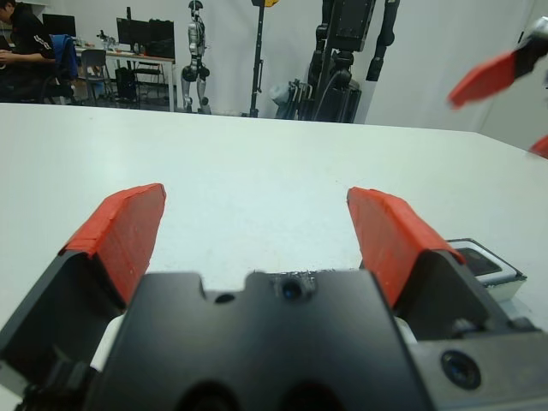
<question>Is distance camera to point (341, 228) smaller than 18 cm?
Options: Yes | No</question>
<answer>No</answer>
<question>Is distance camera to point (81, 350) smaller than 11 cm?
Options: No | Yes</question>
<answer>Yes</answer>
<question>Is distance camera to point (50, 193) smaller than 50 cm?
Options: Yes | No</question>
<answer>Yes</answer>
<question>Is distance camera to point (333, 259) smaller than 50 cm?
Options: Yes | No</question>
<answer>Yes</answer>
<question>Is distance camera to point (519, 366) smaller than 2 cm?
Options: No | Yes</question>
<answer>No</answer>
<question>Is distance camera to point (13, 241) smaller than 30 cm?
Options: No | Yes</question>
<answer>Yes</answer>
